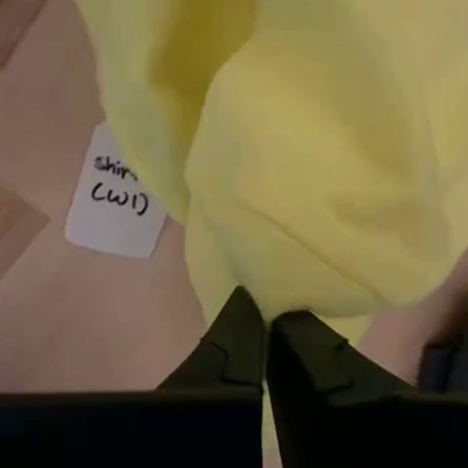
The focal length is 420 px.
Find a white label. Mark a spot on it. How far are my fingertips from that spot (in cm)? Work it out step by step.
Where the fingertips would meet: at (274, 312), depth ≈ 11.0 cm
White label: at (117, 207), depth ≈ 16.3 cm
Ahead = object depth - fingertip depth = 16.3 - 11.0 = 5.3 cm
Right of the fingertips ≈ -5.5 cm
Down from the fingertips ≈ -3.1 cm
Total distance = √(ahead² + right² + down²) = √(5.3² + (-5.5)² + (-3.1)²) = 8.2 cm
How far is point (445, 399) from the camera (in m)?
0.036
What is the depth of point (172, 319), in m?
0.186
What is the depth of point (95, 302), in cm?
17.6
